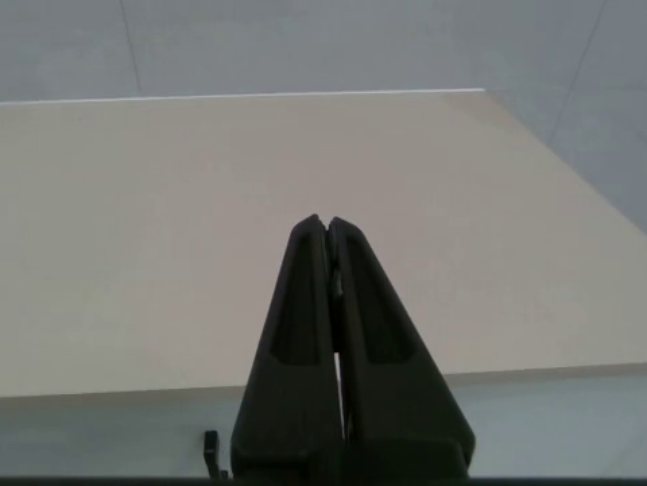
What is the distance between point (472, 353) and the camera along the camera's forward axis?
36.1 centimetres

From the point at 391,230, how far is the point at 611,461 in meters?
0.374

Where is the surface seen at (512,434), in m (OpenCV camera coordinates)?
(0.181, 0.184, 0.430)

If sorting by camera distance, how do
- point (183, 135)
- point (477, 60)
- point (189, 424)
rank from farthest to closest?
point (477, 60) > point (183, 135) > point (189, 424)

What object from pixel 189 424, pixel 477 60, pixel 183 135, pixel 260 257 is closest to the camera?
pixel 189 424

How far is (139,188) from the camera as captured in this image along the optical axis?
1.657 feet

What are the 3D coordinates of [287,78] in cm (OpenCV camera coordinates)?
(-6.4, -28.5, 75.7)

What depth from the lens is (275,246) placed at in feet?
1.445

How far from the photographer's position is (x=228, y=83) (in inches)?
29.47

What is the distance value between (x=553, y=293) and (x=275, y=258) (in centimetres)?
26.1

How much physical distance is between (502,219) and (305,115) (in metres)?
0.322

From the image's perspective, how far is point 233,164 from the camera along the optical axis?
21.61 inches

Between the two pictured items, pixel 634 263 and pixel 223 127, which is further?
pixel 223 127

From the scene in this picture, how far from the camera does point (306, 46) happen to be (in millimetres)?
726

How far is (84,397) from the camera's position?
0.314 m

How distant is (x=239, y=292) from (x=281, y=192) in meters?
0.157

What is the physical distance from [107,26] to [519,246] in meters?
0.676

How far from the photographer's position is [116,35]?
0.676 metres

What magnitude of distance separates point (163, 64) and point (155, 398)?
595 mm

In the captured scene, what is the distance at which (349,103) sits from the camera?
0.691m

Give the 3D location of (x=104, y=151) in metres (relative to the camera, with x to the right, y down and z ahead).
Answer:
(-0.294, -0.121, 0.564)

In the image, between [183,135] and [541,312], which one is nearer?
[541,312]

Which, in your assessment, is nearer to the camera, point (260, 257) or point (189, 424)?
point (189, 424)
